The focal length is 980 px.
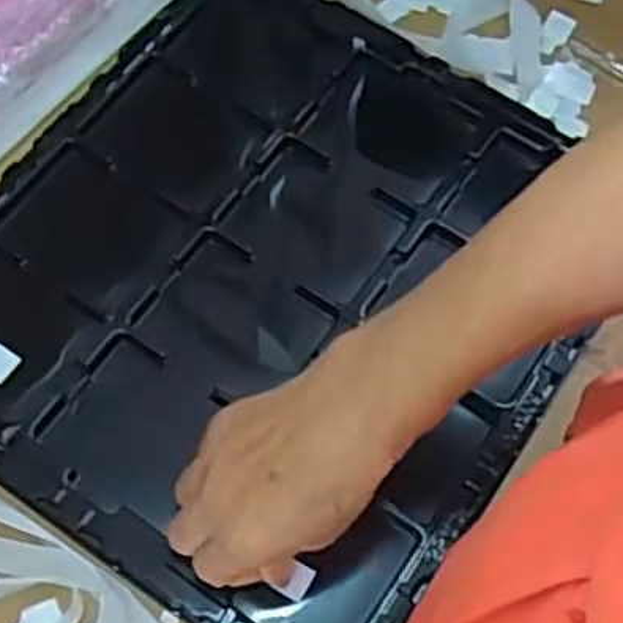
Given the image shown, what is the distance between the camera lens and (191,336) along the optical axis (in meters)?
0.552

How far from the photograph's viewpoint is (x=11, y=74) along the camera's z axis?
58.9 centimetres

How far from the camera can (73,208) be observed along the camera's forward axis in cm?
58.3

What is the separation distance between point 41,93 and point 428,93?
0.242 metres

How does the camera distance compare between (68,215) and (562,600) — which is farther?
(68,215)

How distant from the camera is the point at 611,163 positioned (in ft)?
1.188

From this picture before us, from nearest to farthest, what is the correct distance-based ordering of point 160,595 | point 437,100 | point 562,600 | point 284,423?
point 562,600, point 284,423, point 160,595, point 437,100

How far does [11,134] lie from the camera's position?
595mm

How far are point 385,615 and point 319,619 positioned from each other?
0.109 feet

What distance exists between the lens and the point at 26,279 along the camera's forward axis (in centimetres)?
56.4

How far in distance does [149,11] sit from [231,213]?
164mm

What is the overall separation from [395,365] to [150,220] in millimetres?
235

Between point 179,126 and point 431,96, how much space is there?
16.1 centimetres

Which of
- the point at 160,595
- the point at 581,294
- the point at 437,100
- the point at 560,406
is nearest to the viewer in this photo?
the point at 581,294

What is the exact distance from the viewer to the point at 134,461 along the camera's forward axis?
1.710 feet

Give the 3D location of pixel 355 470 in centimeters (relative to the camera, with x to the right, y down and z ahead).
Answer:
(1.9, 6.8, 42.0)

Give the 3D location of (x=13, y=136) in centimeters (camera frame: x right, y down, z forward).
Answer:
(-18.1, -10.6, 59.6)

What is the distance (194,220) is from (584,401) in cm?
24.8

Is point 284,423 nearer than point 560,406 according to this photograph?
Yes

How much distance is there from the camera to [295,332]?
56.1 centimetres

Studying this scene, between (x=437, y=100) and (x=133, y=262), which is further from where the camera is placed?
(x=437, y=100)

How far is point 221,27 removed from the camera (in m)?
0.648

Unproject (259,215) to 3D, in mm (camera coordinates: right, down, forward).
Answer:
(-31, -58, 593)
